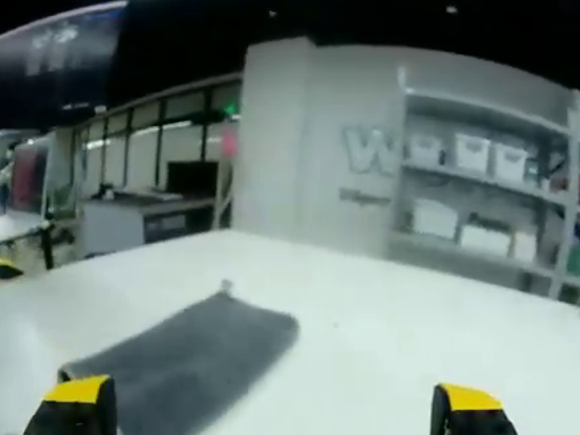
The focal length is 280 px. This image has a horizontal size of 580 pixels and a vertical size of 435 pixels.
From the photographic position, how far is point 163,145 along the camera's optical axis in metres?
4.707

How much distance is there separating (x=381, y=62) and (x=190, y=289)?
3030 mm

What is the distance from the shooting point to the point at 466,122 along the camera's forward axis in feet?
7.388

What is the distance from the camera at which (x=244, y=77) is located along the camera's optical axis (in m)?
3.182

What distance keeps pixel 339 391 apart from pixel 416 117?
275.0 cm

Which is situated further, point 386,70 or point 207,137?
point 207,137

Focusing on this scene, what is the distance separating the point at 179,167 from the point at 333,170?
2559 millimetres

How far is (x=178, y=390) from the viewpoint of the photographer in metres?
0.242

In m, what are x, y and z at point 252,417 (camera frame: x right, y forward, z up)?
(-0.038, 0.255, -0.223)

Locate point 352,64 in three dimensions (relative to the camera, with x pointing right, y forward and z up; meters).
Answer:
(0.715, 2.751, 1.724)

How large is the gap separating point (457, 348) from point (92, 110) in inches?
40.39

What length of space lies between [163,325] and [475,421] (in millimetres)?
425

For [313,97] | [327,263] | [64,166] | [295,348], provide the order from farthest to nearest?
[64,166], [313,97], [327,263], [295,348]

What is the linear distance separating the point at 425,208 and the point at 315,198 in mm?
1185

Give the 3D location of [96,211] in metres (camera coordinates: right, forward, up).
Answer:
(-2.037, 2.473, 0.134)

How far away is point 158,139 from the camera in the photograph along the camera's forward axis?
471.1cm

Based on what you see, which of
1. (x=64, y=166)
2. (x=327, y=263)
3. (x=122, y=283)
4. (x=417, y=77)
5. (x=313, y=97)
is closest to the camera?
(x=122, y=283)

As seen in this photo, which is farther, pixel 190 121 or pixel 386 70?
pixel 190 121

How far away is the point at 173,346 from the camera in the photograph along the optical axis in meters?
0.325

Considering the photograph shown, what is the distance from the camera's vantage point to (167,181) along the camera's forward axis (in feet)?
14.106

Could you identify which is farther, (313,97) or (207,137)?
(207,137)

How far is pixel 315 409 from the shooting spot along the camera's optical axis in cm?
27.9

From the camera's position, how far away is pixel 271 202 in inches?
123.82
